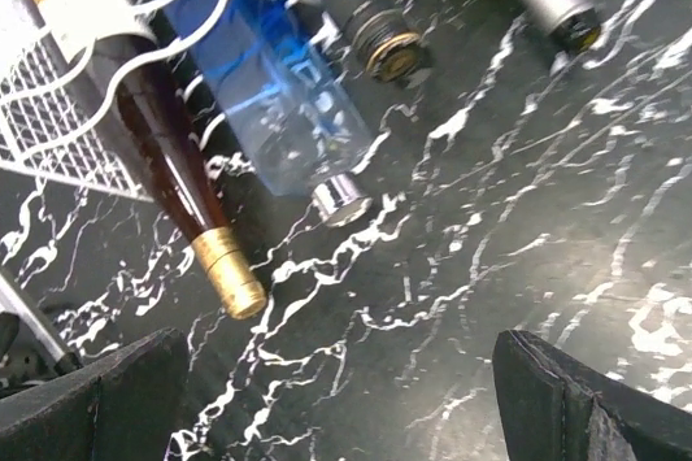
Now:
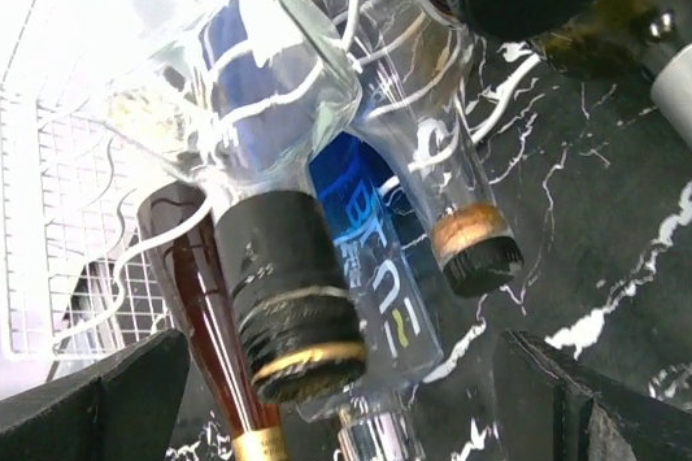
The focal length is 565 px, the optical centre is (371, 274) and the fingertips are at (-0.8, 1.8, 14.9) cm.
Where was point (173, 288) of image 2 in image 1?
[120, 127]
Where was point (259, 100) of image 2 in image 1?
out of view
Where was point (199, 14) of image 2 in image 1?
out of view
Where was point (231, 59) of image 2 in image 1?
out of view
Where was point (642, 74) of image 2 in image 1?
out of view
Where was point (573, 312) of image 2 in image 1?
[446, 114]
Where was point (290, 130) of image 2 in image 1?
out of view
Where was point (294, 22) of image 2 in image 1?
out of view
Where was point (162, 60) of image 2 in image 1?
out of view
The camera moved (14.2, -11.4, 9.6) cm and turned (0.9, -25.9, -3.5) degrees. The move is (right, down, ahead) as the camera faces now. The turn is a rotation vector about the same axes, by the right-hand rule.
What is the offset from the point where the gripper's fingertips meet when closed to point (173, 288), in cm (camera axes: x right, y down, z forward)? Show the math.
Match in image 1: (120, 127)
Lens distortion: small
With the camera's turn undone = (120, 127) rotated by (-0.9, 25.9, 3.5) degrees = (399, 142)
Disparity in x = 399 - 173 = 226 px
Pixels from centre = 399 - 371 = 28 px
Depth = (focal length × move right - pixels from centre × move ahead) / disparity = (565 × 14.2 - 28 × 9.6) / 226 = (8023 - 268.8) / 226 = 7754.2 / 226 = 34.3 cm
Right of the camera = (x - centre x) × depth / focal length = (173 - 371) × 34.3 / 565 = -12.0 cm
Down from the camera = (y - centre y) × depth / focal length = (288 - 274) × 34.3 / 565 = 0.8 cm
Offset = (right, down, depth) - fingertips = (-12.0, 0.8, 34.3) - (-0.8, 1.8, 14.9) = (-11.2, -1.0, 19.4) cm
Between the fingers? no
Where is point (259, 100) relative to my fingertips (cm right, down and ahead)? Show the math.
Match in image 1: out of view, so can't triangulate
Depth ≈ 14.7 cm
Right of the camera = (x - centre x) × depth / focal length = (259 - 371) × 14.7 / 565 = -2.9 cm
Down from the camera = (y - centre y) × depth / focal length = (100 - 274) × 14.7 / 565 = -4.5 cm
Offset = (right, down, depth) - fingertips = (-2.9, -4.5, 14.7) - (-0.8, 1.8, 14.9) = (-2.1, -6.3, -0.2) cm
Between the fingers? no
